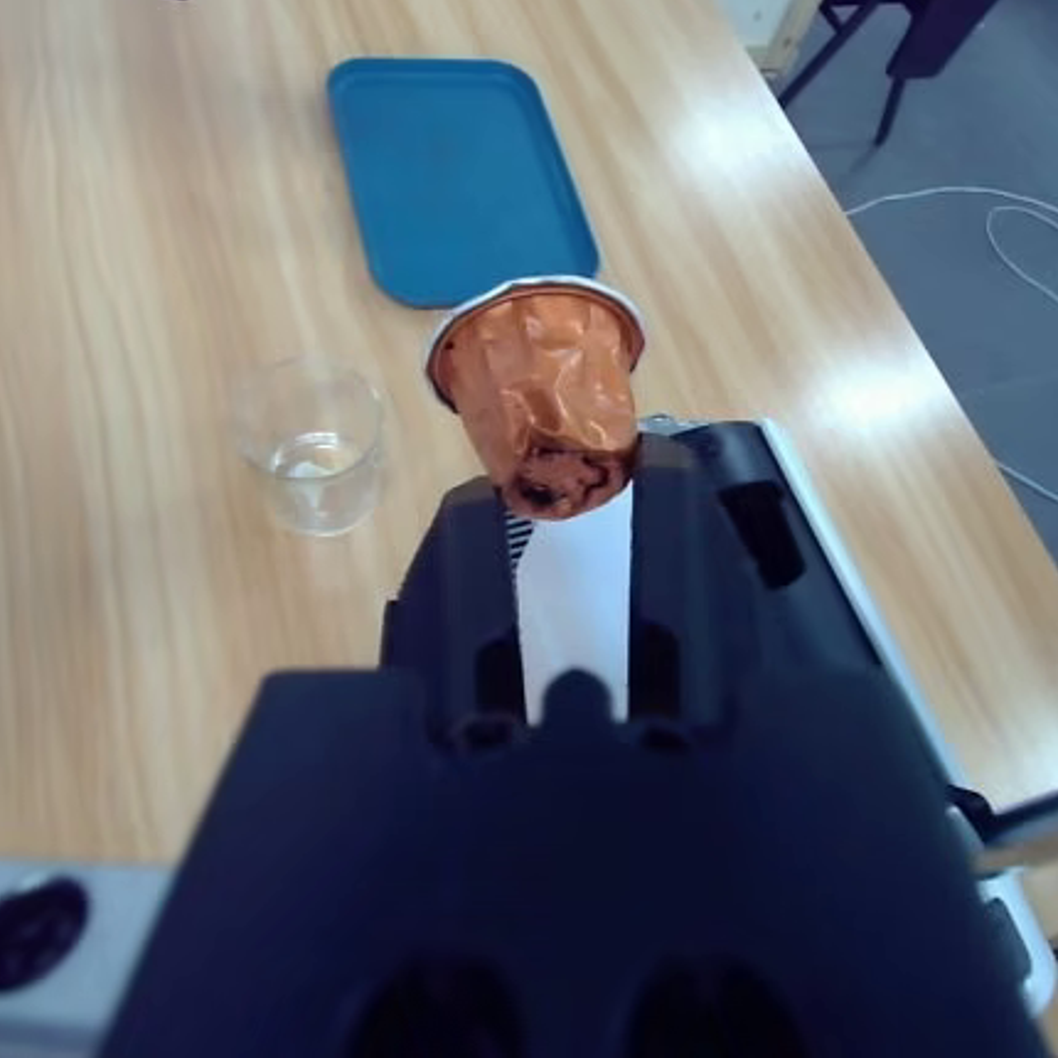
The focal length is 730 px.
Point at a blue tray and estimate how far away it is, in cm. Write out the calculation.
Location: (461, 183)
Opposite edges: (353, 195), (557, 147)
Span in pixels = √((557 − 353)² + (195 − 147)²) = 210 px
True span ≈ 16.8 cm
Distance from the camera = focal length × true span / span in pixels = 730 × 16.8 / 210 = 58.4 cm
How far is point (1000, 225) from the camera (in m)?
1.965
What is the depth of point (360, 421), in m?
0.455
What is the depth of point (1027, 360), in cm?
176.6
